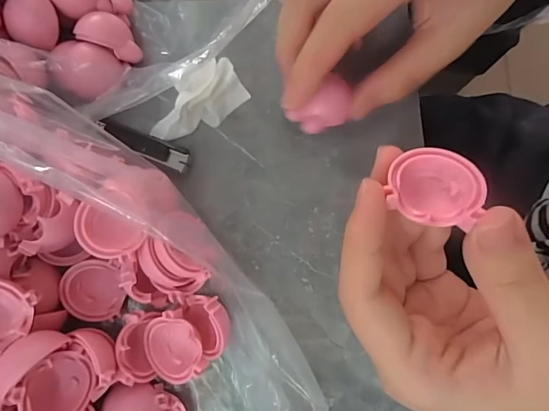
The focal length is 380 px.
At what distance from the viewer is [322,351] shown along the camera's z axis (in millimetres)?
188

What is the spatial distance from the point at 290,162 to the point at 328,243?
0.157 ft

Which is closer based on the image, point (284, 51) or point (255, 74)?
point (284, 51)

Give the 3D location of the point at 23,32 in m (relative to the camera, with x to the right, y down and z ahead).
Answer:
(-0.124, -0.086, 0.178)

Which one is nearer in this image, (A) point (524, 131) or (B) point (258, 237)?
(B) point (258, 237)

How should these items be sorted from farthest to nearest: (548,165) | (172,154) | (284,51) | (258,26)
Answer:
1. (548,165)
2. (258,26)
3. (172,154)
4. (284,51)

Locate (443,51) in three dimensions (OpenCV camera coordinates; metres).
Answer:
(0.076, -0.070, 0.175)

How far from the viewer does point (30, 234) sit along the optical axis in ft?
0.510

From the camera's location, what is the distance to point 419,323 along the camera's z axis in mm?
145

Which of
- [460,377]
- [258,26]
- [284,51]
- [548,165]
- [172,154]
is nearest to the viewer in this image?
[460,377]

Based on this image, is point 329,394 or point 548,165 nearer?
point 329,394

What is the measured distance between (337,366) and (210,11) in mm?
204

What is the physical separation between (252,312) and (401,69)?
136 mm

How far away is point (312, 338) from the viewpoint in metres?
0.189

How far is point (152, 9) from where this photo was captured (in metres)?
0.213

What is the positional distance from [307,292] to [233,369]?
0.171 ft

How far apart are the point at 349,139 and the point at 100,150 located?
0.128 m

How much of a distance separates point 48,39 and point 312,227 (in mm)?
165

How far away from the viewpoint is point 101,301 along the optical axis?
0.177m

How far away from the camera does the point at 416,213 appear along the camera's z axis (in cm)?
12.7

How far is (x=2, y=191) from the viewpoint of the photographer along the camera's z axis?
13.8cm

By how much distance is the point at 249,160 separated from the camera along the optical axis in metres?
0.203

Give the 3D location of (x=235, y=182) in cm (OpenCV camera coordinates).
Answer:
(-2.1, -1.2, 20.0)
